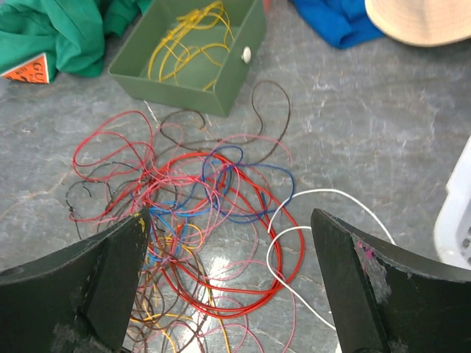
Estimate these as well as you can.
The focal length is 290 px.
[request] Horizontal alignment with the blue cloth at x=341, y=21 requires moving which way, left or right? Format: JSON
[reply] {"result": "right"}
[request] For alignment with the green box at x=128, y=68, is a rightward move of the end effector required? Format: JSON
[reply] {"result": false}
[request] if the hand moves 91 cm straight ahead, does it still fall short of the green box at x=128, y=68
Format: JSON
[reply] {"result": false}
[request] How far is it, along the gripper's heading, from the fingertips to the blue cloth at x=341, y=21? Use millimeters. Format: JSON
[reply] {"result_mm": 377}
